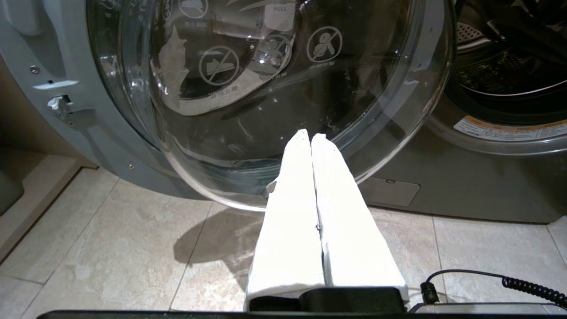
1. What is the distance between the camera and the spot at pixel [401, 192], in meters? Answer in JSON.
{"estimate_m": 0.842}
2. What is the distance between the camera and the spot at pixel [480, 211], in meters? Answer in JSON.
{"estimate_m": 0.854}
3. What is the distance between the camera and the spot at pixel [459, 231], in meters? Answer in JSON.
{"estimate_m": 0.878}
